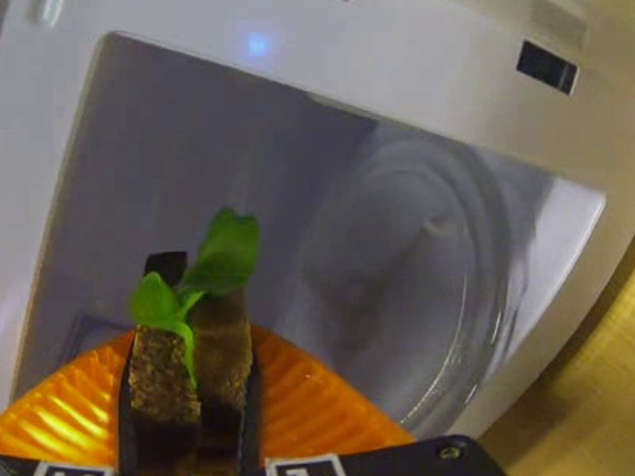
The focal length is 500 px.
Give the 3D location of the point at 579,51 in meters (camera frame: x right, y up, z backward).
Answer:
(0.079, 0.054, -0.121)

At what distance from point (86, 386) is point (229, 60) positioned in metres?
0.095

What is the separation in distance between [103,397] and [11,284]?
50 mm

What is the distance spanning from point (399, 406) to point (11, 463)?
211mm

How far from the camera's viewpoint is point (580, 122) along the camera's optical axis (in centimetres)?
14.0

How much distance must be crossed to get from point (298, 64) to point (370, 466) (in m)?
0.099

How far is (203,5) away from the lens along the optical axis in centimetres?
9.8

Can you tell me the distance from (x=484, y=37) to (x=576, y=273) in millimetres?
111

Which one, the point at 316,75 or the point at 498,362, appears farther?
the point at 498,362

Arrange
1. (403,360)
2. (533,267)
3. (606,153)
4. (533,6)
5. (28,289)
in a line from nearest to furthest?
(533,6) < (28,289) < (606,153) < (533,267) < (403,360)

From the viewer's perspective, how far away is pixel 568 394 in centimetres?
18.7

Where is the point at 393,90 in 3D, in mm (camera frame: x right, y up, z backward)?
(20, 41, -120)

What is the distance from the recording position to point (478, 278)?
223 mm

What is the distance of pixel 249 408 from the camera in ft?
0.338

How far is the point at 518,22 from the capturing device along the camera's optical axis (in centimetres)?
11.4

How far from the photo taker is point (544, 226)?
190 millimetres

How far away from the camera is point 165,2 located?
96mm

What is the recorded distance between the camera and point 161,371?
0.367ft

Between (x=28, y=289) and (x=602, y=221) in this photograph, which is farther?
(x=602, y=221)

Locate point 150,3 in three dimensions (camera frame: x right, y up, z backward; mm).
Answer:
(-36, 59, -95)

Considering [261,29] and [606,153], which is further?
[606,153]

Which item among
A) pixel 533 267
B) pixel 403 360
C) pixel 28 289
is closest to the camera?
pixel 28 289
